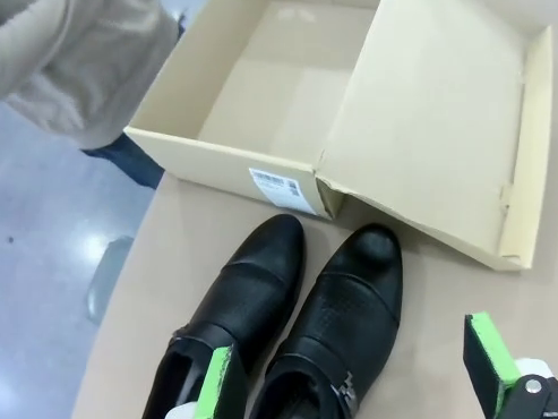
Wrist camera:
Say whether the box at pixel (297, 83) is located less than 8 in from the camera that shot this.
no
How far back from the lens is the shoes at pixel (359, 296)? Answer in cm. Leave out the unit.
35.9
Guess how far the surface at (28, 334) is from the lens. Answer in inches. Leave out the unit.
62.1
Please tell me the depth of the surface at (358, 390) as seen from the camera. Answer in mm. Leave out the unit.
317
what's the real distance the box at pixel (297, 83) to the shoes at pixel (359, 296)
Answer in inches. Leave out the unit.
11.5
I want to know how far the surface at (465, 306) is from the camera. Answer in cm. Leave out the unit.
37.1
